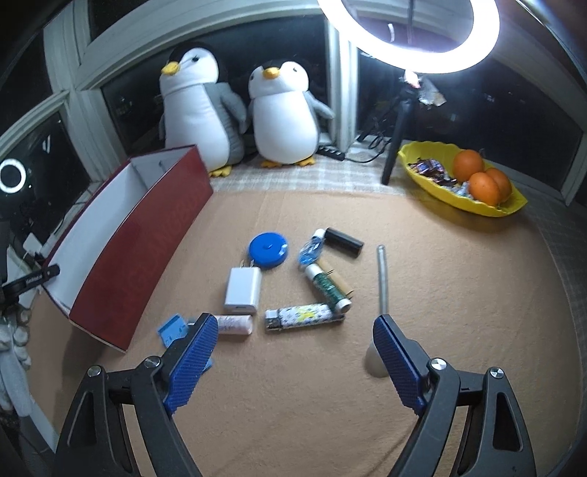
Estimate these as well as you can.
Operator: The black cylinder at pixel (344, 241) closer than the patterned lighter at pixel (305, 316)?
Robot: No.
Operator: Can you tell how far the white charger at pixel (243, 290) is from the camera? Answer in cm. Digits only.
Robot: 23.9
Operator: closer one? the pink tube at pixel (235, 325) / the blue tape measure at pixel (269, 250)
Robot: pink tube
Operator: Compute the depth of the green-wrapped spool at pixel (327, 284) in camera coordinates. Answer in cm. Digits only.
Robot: 23.7
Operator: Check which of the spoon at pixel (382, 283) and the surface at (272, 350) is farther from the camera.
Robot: spoon at pixel (382, 283)
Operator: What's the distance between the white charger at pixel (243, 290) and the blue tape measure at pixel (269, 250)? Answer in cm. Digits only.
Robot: 6.6
